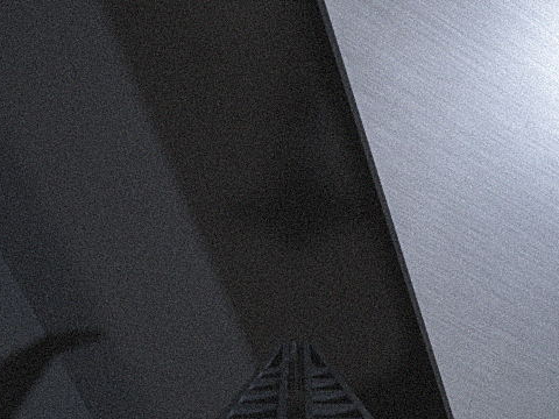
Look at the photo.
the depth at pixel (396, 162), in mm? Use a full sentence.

By my estimate, pixel (396, 162) is 196 mm from the camera.

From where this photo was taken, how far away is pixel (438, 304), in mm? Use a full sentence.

The camera is separated from pixel (438, 304) by 212 mm.

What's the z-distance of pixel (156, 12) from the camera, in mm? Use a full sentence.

The estimated depth of pixel (156, 12) from the camera is 183 mm.

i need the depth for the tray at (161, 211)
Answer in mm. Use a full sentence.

The estimated depth of the tray at (161, 211) from the camera is 205 mm.

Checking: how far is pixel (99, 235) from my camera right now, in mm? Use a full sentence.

The camera is separated from pixel (99, 235) by 209 mm.

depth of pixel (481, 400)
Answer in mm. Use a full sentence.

The distance between the lens and pixel (481, 400) is 224 mm.

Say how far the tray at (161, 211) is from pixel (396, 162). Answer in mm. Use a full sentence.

The actual distance between the tray at (161, 211) and pixel (396, 162) is close to 117 mm.

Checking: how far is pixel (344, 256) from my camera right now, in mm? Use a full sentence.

By my estimate, pixel (344, 256) is 205 mm from the camera.

